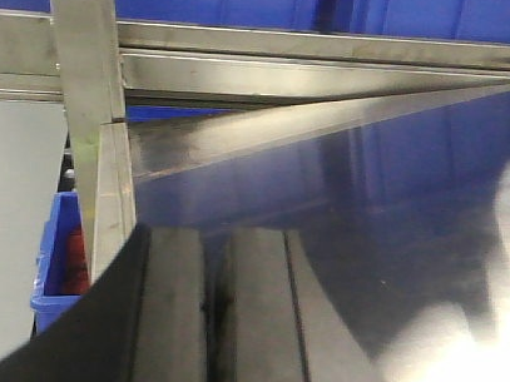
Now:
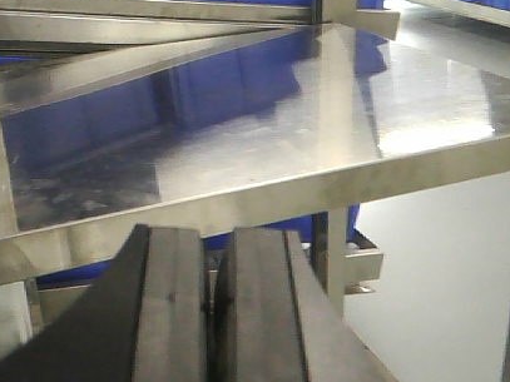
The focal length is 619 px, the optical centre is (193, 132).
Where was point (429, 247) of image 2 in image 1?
out of view
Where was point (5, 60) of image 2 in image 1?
[146, 113]
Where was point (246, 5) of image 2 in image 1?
[471, 45]
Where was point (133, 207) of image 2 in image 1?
out of view
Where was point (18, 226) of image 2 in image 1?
out of view
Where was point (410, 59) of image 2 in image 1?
out of view
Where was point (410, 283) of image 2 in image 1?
out of view
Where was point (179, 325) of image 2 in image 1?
on the gripper
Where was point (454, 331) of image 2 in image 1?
out of view
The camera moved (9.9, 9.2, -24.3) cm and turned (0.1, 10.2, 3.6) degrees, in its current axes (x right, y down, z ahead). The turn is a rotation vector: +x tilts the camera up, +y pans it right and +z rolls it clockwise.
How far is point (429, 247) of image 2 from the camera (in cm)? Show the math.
Same point in image 1: out of view, so can't triangulate
Estimated depth ≈ 174.0 cm
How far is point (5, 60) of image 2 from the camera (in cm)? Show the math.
Same point in image 1: (146, 113)
Lens distortion: small
With the camera's turn undone = (146, 113) rotated by (-0.1, -10.2, -3.6) degrees = (31, 120)
Parallax in y = 120 − 60 = 60 px
Pixels from centre = 120 − 132 = -12 px
Depth = (focal length × move down − pixels from centre × move ahead) ÷ parallax = (619 × 9.2 − (-12) × (-24.3)) ÷ 60 = (5694.8 − 291.6) ÷ 60 = 5403.2 ÷ 60 = 90.1 cm
